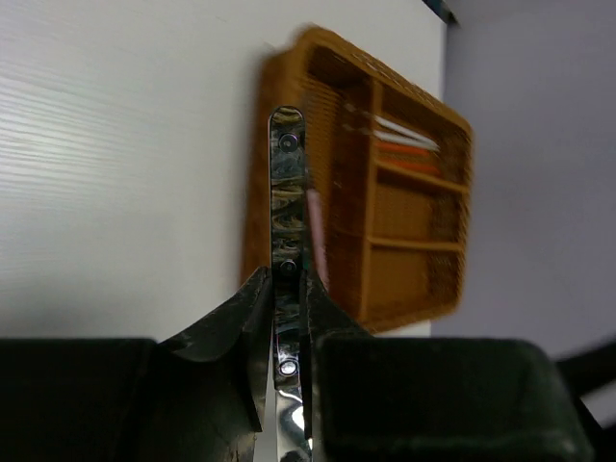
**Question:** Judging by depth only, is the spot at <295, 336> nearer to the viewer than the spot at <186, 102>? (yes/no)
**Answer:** Yes

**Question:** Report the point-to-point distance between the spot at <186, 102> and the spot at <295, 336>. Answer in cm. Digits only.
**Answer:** 23.3

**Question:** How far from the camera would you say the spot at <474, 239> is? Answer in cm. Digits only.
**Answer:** 66.2

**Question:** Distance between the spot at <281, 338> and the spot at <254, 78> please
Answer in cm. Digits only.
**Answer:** 28.0

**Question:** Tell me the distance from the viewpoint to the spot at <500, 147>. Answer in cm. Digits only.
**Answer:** 63.6

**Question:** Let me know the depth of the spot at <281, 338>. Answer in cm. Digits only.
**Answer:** 14.9

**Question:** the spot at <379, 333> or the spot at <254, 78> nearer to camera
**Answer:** spot at <254, 78>

